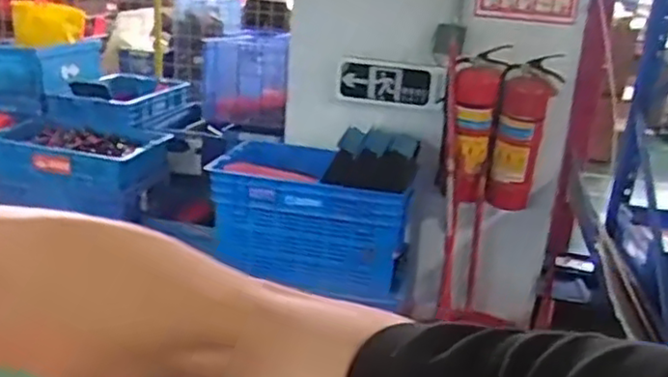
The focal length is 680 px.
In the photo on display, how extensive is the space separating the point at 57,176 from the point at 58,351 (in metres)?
2.435

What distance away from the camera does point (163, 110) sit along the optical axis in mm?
2786

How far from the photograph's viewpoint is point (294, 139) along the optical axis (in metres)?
2.469

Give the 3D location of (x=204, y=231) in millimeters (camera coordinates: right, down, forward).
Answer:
(-466, 154, 2448)

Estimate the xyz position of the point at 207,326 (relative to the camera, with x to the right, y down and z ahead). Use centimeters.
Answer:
(-6.2, 6.8, 33.5)

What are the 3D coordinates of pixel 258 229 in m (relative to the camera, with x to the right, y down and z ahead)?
(-0.217, 0.117, 1.950)

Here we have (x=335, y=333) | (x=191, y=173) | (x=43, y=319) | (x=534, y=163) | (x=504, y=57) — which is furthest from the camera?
(x=191, y=173)

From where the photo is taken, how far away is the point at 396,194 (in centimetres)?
176.9

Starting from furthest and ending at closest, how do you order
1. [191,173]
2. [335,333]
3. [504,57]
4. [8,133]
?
1. [191,173]
2. [8,133]
3. [504,57]
4. [335,333]

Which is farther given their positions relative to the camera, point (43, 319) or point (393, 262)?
point (393, 262)

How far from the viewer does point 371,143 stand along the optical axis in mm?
1861

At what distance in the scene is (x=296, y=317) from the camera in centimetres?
35.3

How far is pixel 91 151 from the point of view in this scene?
2.585m

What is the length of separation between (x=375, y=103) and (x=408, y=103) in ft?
0.326

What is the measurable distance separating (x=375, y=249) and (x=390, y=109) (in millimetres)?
435

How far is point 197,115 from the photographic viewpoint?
9.145 ft

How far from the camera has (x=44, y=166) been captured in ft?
8.175

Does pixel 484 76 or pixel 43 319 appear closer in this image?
pixel 43 319

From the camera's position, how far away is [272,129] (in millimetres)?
2636

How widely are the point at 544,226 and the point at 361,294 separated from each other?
23.14 inches

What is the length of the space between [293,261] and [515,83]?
0.793 metres

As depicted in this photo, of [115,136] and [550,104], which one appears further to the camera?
[115,136]

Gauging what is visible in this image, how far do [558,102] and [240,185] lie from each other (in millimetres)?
884
